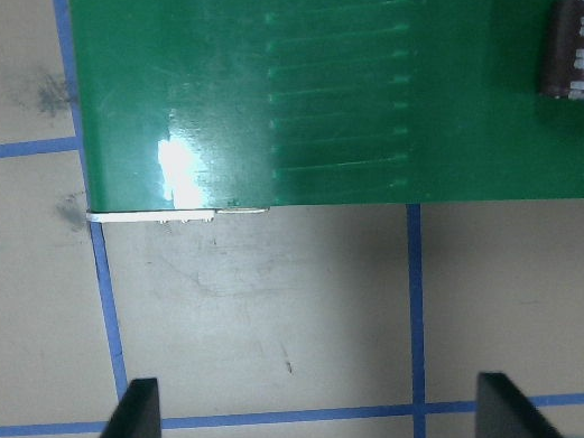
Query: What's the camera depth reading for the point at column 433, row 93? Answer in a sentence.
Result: Along the camera's viewing axis, the point at column 433, row 93 is 31.0 centimeters out.
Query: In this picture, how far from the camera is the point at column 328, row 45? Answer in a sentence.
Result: The point at column 328, row 45 lies at roughly 30.3 centimeters from the camera.
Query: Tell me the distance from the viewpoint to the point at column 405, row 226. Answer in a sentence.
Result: Relative to the camera, the point at column 405, row 226 sits at a depth of 39.6 centimeters.
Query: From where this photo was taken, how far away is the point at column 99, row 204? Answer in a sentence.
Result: Seen from the camera, the point at column 99, row 204 lies at a depth of 32.1 centimeters.
